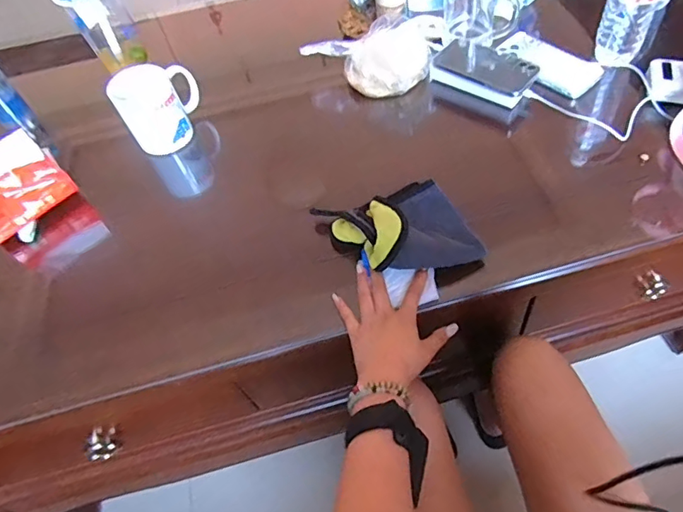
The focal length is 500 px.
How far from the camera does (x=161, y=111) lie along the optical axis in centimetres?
71.7

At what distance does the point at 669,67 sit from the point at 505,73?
0.229 meters

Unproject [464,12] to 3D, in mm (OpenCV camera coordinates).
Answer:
(202, -395, 787)

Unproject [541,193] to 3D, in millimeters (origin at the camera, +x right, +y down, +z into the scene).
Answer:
(394, -123, 943)

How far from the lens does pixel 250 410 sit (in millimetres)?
744

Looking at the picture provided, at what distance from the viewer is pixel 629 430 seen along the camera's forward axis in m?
1.105

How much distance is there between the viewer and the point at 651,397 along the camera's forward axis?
3.501ft

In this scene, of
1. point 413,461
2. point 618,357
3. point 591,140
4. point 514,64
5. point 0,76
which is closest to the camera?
point 413,461

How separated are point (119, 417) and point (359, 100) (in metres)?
0.576

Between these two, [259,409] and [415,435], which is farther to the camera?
[259,409]

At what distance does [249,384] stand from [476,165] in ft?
2.119

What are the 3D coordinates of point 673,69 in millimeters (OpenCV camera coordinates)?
(478, -268, 670)

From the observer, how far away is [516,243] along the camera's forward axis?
1.009 metres

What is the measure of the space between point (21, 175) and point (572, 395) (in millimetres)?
731

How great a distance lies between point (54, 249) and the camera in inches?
29.29

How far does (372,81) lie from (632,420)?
0.960 meters

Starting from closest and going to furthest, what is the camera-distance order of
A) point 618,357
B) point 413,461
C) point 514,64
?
point 413,461, point 514,64, point 618,357

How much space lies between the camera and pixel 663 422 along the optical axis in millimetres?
1058

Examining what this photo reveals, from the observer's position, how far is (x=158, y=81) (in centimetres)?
71.9

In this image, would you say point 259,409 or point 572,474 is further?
point 259,409

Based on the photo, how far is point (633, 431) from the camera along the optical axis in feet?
3.613

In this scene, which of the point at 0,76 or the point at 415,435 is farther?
the point at 0,76

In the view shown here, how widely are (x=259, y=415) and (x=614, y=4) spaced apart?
0.781 meters
